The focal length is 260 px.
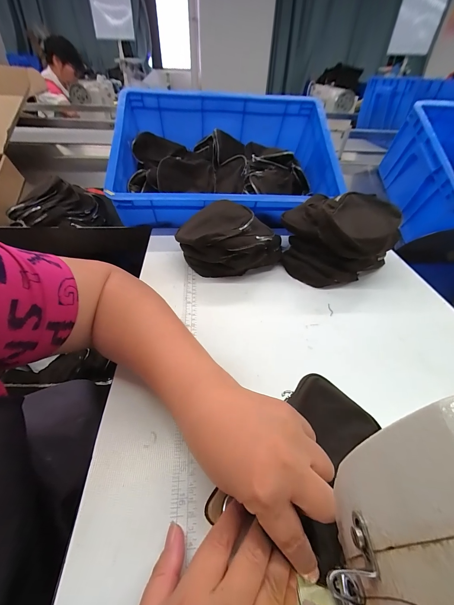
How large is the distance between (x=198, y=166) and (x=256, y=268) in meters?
0.333

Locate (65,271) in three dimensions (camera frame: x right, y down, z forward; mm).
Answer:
(-170, -32, 268)

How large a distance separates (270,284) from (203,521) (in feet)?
1.102

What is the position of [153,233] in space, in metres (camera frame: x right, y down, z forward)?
(-0.166, -0.156, 0.575)

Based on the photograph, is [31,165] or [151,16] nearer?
[31,165]

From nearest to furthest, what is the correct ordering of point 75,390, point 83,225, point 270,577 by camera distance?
point 270,577 < point 75,390 < point 83,225

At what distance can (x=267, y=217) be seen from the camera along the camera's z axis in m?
0.602

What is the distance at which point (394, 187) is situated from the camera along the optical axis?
82.6cm

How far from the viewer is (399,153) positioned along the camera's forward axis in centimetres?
78.7

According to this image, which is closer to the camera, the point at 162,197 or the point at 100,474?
the point at 100,474

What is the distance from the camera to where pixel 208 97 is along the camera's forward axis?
0.670 metres

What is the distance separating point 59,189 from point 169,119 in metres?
0.364

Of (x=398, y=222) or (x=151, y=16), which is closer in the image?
(x=398, y=222)

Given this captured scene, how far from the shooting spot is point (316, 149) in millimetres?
704

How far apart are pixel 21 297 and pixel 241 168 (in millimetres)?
535

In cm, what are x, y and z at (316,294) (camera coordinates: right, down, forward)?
(15.5, -1.3, 44.2)

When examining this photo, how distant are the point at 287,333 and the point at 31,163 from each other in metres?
1.014

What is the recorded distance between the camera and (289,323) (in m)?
0.394

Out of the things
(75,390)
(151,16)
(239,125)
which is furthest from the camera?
(151,16)

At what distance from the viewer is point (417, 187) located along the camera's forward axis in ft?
2.384

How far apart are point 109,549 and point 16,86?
1.177 m

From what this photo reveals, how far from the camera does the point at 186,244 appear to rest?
45.4 cm

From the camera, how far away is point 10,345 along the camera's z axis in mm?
224
